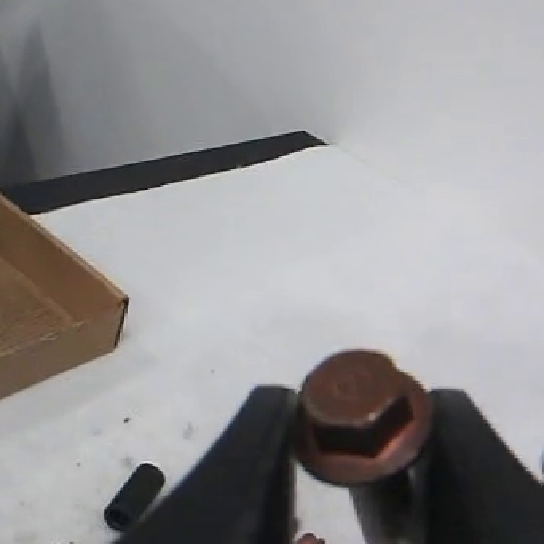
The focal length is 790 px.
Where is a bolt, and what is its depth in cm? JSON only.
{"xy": [366, 413], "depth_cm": 10.1}
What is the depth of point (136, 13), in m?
1.105
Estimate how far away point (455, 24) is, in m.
0.792
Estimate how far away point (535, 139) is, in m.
0.766
